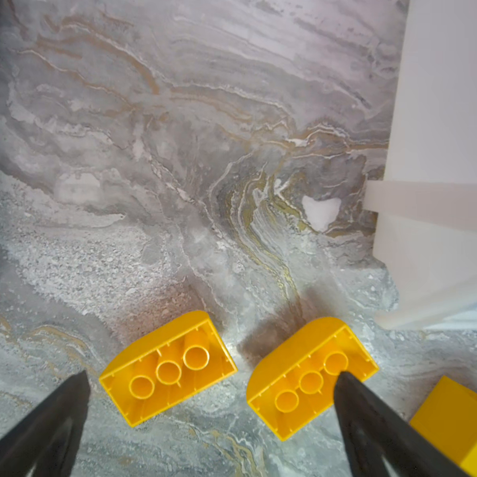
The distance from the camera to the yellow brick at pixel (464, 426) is 0.15m.
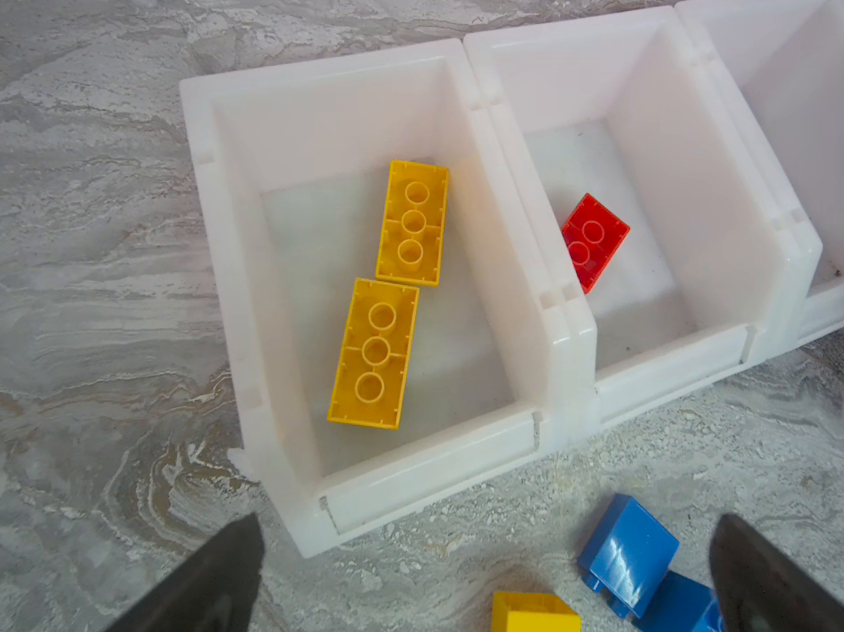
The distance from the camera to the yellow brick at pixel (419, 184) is 0.25m.
